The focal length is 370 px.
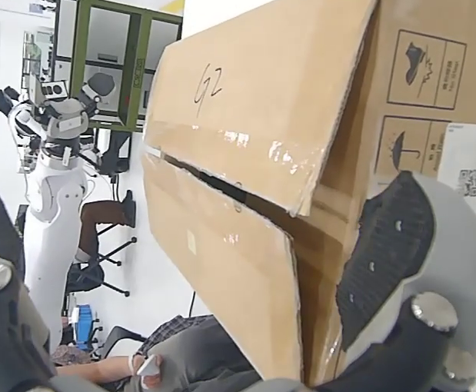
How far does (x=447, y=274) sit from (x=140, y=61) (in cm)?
201.3

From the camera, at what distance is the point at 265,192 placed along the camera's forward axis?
0.191m

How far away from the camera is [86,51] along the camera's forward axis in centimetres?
177.1

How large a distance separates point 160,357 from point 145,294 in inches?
85.80

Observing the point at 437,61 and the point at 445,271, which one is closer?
the point at 445,271

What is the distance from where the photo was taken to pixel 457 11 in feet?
0.585

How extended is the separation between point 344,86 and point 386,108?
0.087ft

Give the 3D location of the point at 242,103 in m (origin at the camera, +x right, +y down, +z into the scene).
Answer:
(0.002, -0.056, 0.222)

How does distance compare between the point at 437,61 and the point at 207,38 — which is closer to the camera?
the point at 437,61

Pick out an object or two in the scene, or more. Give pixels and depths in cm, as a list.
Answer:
- box (265, 96): 20.5 cm

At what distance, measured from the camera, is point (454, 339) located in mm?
78

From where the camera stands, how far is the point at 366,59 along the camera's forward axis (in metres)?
0.166

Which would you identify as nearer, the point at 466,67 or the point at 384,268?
the point at 384,268

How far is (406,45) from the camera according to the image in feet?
0.554

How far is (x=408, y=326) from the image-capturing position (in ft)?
0.239

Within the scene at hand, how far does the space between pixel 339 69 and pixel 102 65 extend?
209.3 cm

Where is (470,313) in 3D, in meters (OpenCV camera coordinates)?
(0.046, 0.023, 0.078)

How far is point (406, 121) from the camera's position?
0.183m
